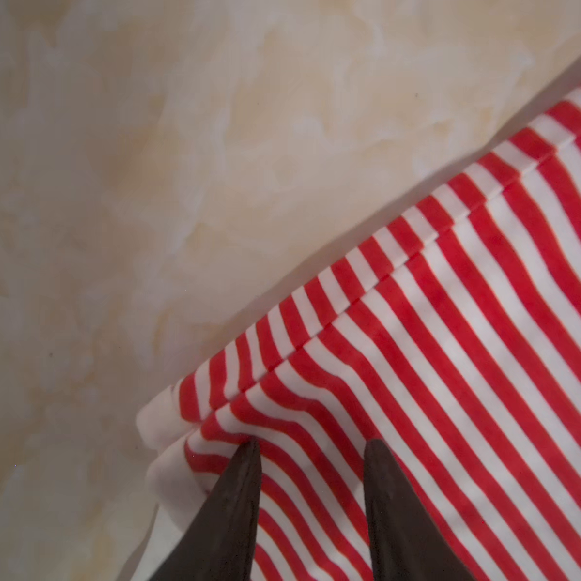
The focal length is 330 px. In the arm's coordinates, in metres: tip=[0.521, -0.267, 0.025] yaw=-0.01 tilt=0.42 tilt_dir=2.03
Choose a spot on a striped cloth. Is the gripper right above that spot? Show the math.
Striped cloth: pixel (537, 333)
Going straight down, the gripper lands at: (308, 449)
Offset right in the image: about 0.064 m
Offset up in the image: about 0.038 m
Image right, in the arm's axes = (cos(yaw), sin(yaw)) = (cos(-0.01), sin(-0.01)) = (1.000, -0.010)
Image up, in the arm's axes = (-sin(yaw), cos(yaw)) = (0.010, 1.000)
Move = offset right * image right + offset up * image up = 0.064 * (1.000, -0.010) + 0.038 * (0.010, 1.000) = (0.064, 0.037) m
Target = tip + move = (0.521, -0.267) + (0.064, 0.037) = (0.585, -0.230) m
Distance to move = sqrt(0.064^2 + 0.037^2) = 0.074 m
Lined up (within 0.02 m)? 0.074 >= 0.02, so no
